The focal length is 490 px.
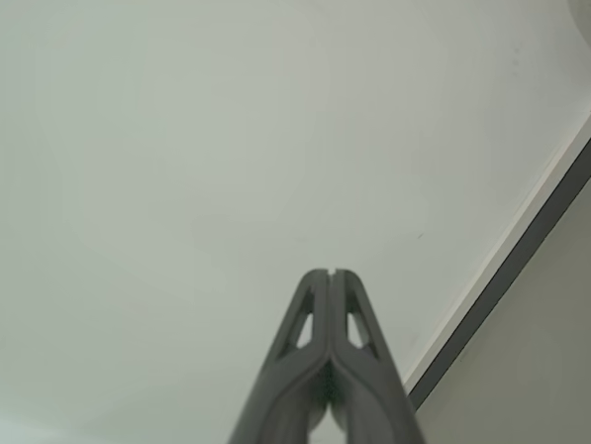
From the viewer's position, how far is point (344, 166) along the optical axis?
714mm

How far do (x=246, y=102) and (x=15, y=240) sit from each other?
43.1 centimetres

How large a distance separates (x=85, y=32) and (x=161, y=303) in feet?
1.412

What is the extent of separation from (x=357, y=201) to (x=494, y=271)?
0.265m

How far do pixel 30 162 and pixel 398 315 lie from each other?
0.626 meters

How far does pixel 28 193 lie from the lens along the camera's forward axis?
2.444 feet

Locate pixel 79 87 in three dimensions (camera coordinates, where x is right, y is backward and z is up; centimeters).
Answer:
(-28.2, -67.0, 17.5)

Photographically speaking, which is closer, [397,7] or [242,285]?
[397,7]

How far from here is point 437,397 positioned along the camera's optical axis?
92.1cm

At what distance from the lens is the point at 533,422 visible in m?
0.660

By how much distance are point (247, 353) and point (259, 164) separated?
376 mm

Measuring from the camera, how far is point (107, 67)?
0.656 m

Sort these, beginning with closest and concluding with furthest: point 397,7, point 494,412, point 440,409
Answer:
point 397,7, point 494,412, point 440,409

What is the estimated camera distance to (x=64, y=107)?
68.2 centimetres

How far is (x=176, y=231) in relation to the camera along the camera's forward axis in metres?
0.774

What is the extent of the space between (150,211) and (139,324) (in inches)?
9.14

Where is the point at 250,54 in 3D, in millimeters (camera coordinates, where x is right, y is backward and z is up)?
(-57, -643, 215)

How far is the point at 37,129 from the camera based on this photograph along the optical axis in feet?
2.289

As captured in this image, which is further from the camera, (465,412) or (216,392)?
(216,392)

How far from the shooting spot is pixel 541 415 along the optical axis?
2.130 ft

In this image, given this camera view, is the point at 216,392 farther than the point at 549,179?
Yes

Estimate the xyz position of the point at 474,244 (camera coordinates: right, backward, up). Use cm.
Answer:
(29.3, -77.3, -3.6)

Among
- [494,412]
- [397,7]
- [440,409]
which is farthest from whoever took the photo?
[440,409]
